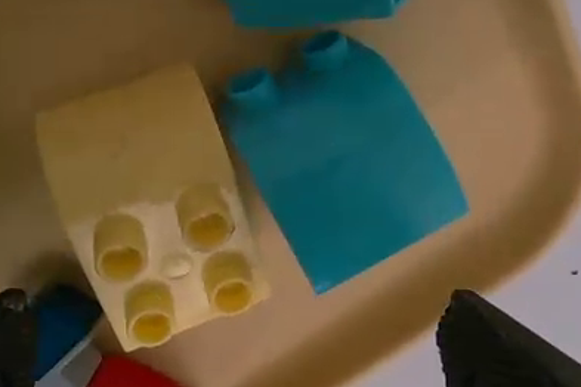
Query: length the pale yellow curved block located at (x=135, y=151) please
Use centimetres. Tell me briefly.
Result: around 5.0 centimeters
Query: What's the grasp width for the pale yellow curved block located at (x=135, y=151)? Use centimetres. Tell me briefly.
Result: About 3.1 centimeters across.
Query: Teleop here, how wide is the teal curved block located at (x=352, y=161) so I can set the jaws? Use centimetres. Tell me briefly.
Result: Close to 3.3 centimeters.
